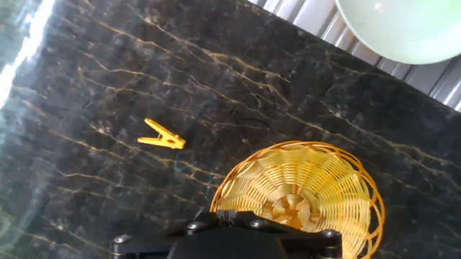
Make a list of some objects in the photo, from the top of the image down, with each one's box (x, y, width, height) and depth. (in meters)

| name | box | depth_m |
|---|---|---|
| pale green bowl | [336, 0, 125, 64] | 0.353 |
| metal dish rack | [248, 0, 213, 112] | 0.407 |
| yellow clothespin | [138, 118, 47, 31] | 0.400 |
| yellow wicker basket | [210, 141, 175, 118] | 0.413 |

